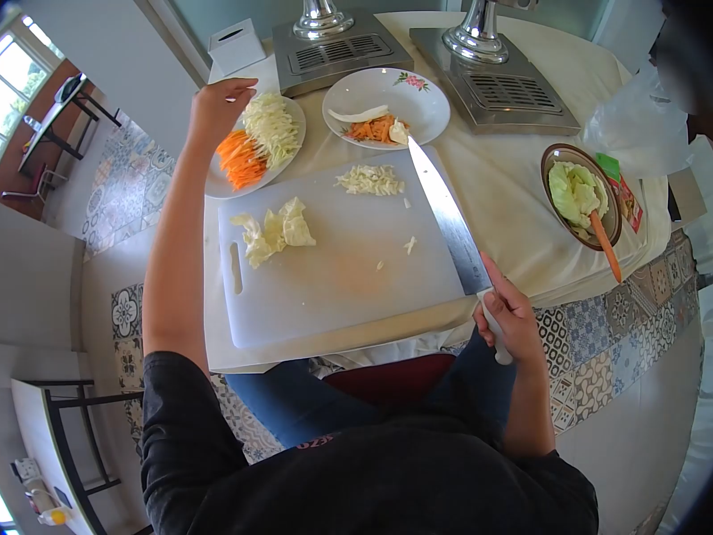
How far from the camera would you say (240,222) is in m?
0.354

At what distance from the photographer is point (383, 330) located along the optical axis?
0.336m

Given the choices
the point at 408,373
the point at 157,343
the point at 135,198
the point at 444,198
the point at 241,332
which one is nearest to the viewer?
the point at 157,343

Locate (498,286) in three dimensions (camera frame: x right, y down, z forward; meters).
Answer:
(0.166, 0.021, 0.291)

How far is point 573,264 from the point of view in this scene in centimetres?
33.3

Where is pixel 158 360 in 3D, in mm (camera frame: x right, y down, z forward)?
(-195, 92, 209)

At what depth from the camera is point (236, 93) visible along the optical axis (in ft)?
0.927

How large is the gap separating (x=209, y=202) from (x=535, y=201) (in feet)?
1.717

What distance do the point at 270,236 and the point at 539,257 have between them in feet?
1.268

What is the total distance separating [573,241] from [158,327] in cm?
57.7

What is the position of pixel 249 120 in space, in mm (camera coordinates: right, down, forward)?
(-166, -235, 368)

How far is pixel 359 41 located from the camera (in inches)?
17.03

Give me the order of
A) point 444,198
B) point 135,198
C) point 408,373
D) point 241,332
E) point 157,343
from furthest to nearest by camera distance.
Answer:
point 135,198 → point 408,373 → point 241,332 → point 444,198 → point 157,343

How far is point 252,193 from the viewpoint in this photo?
15.34 inches

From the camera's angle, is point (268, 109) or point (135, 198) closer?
point (268, 109)

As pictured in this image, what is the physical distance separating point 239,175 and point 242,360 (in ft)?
0.910

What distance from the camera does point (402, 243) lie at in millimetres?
349

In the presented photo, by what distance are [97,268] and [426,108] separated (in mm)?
2192

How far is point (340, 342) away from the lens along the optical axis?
0.338m

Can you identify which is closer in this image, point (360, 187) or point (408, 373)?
point (360, 187)

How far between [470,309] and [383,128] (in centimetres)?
28.3

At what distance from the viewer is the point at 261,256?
1.150ft
